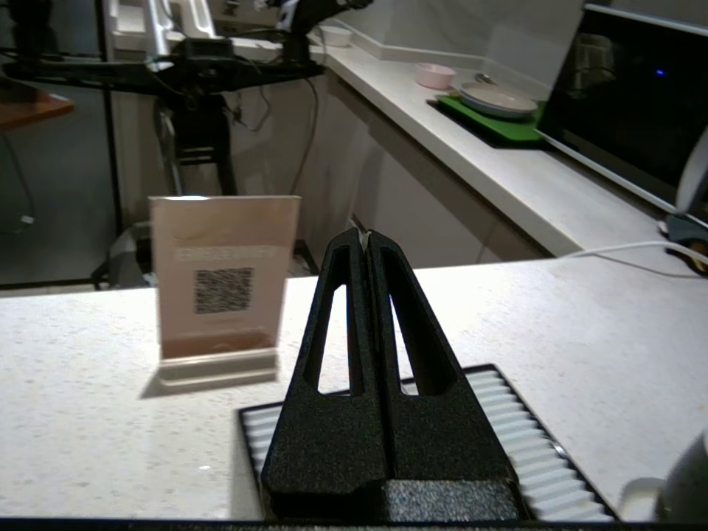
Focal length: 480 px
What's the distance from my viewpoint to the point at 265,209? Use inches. Its depth is about 13.4 in.
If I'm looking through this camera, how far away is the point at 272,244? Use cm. The depth is 36.0 cm.
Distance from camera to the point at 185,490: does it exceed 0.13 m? Yep.
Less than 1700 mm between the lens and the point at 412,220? Yep.
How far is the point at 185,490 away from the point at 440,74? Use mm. I get 1289 mm.
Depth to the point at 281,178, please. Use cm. Approximately 182.3 cm.
